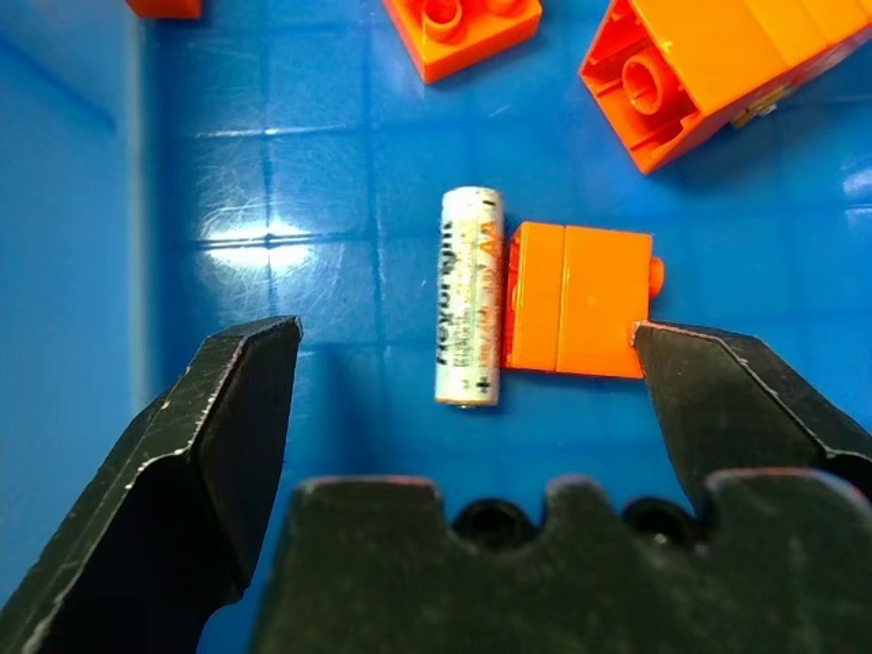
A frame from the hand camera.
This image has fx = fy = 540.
the spot where the small orange block @ x=450, y=34 is: what camera-relative move (left/right, up/down, forward/back) gets the battery @ x=470, y=244 there? Measure in mm. Positive means right and down and forward.
[-4, -48, 8]
Does the battery measure over 30 mm across? Answer yes or no.
no
